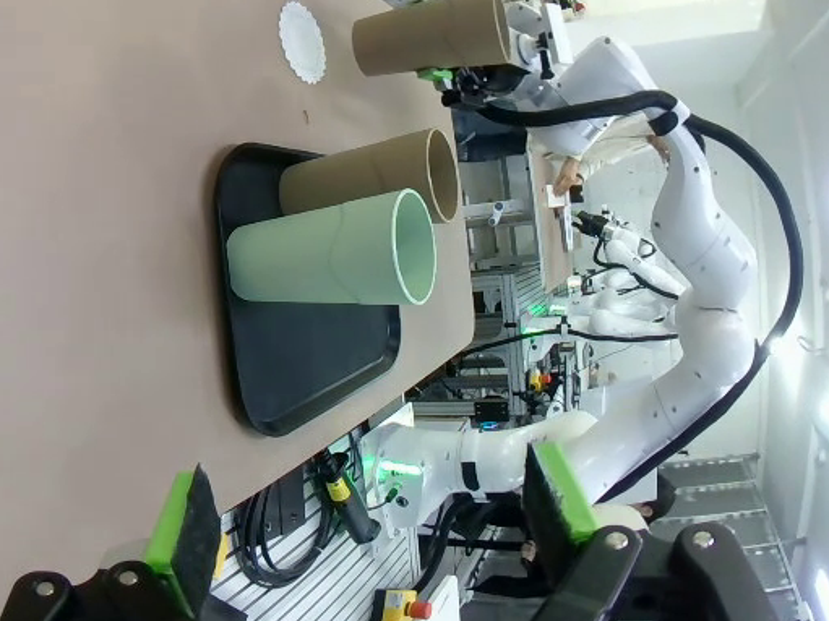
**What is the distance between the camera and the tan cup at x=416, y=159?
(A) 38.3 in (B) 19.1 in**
B

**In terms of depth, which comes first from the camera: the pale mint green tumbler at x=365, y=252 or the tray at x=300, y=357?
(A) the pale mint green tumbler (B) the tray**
A

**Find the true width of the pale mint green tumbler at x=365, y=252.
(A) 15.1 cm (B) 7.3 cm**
B

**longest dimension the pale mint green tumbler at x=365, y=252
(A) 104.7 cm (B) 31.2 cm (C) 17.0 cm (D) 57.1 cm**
C

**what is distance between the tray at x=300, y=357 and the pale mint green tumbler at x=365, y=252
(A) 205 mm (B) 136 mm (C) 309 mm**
A

